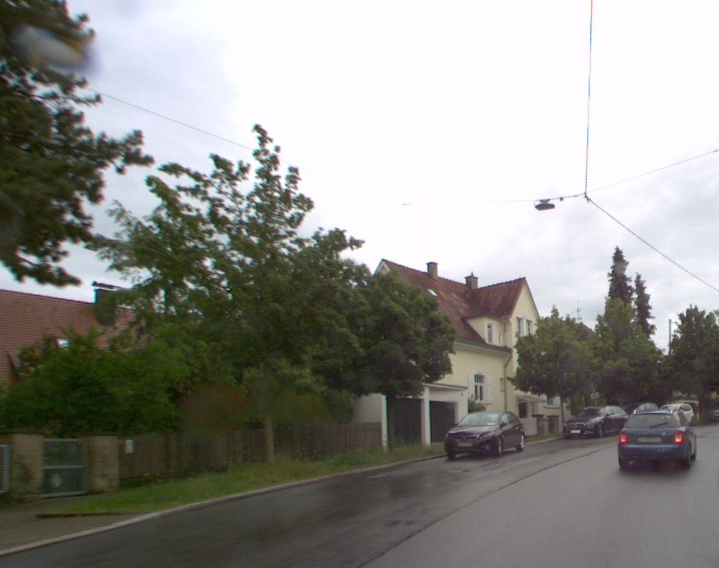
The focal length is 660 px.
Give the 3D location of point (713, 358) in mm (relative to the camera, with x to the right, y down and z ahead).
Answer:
(25304, 4793, 42889)

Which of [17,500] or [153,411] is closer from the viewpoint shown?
[17,500]

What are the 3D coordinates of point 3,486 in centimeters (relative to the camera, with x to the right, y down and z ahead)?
(-653, 400, 1489)

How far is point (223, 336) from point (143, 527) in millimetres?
5840

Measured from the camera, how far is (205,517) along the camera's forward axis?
11114 mm

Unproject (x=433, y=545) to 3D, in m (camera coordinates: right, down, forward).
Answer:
(0.78, 2.85, 7.11)

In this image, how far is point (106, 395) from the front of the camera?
17485mm

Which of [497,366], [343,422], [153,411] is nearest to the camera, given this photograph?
[153,411]

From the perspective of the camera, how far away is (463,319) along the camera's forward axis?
132ft

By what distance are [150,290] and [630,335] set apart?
88.9ft

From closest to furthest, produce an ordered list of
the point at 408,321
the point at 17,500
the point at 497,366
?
1. the point at 17,500
2. the point at 408,321
3. the point at 497,366

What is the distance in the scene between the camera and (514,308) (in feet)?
132

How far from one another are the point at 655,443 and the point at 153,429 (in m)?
14.3

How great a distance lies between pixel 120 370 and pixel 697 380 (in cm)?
3945

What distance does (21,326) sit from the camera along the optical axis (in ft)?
116

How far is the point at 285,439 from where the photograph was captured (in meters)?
22.5

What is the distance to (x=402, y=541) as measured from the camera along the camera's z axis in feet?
24.2

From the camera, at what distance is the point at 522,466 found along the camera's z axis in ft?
51.9

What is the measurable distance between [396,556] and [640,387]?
35.9 m

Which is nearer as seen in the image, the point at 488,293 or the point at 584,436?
the point at 584,436

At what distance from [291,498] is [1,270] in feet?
29.7

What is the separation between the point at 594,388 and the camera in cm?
3586

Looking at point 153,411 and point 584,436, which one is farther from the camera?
point 584,436
